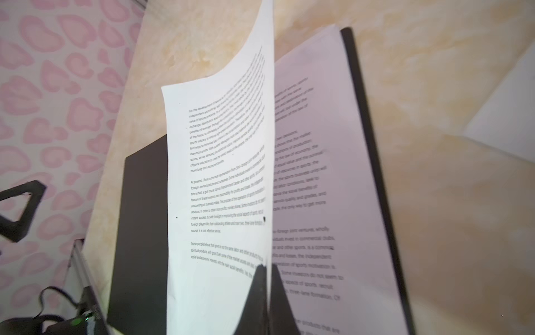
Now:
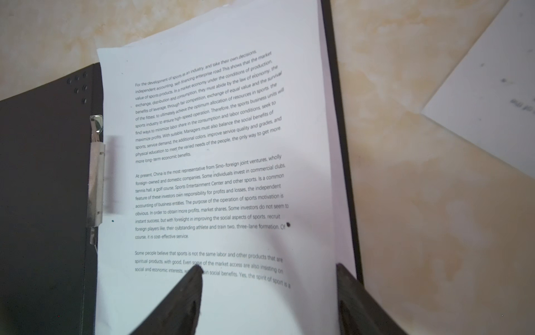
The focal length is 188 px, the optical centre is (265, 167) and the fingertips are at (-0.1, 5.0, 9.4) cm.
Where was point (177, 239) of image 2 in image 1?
[215, 233]
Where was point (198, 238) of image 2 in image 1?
[226, 232]
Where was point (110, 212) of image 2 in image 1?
[176, 211]
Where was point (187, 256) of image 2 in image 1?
[220, 249]
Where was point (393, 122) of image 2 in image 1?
[430, 145]
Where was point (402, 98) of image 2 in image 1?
[439, 123]
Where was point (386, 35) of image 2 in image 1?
[415, 65]
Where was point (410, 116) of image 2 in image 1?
[449, 139]
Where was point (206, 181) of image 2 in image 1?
[230, 182]
